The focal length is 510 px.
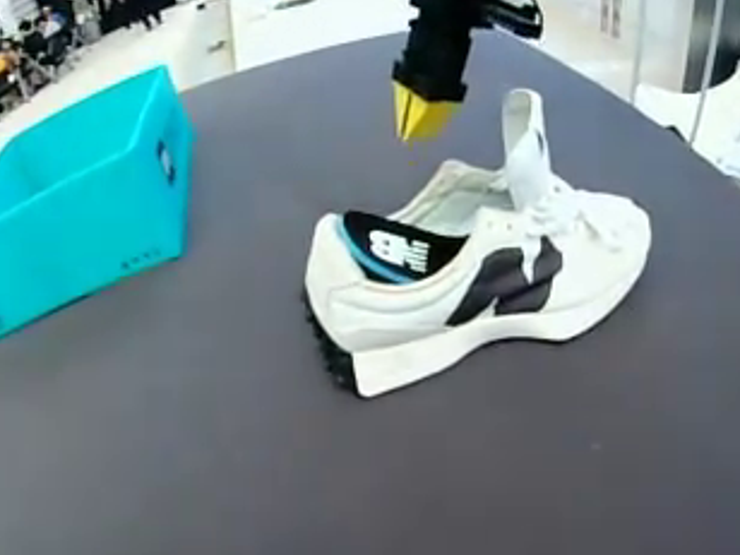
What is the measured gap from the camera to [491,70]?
80.3 cm

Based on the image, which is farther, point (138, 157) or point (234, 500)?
point (138, 157)

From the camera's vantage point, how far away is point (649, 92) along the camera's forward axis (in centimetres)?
141.6

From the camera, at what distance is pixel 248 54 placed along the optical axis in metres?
4.08

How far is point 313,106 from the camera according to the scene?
0.78 meters

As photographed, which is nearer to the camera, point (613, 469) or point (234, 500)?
point (613, 469)

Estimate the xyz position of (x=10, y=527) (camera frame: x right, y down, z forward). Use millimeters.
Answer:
(-314, 189, 315)

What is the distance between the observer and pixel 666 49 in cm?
171.8

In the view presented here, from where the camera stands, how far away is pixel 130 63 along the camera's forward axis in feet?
15.82

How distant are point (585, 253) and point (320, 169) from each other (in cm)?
35.7

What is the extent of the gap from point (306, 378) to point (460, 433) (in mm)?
125

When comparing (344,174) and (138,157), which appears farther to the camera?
(344,174)

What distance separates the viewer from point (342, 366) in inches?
14.01

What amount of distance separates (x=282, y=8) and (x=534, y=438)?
5.87 meters

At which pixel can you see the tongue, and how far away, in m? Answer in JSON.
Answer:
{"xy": [527, 157], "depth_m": 0.292}

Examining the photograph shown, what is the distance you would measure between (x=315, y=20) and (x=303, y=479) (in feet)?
16.50

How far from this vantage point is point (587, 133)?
23.93 inches

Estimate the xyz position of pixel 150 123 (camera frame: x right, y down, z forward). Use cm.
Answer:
(-24.9, -18.6, 52.9)
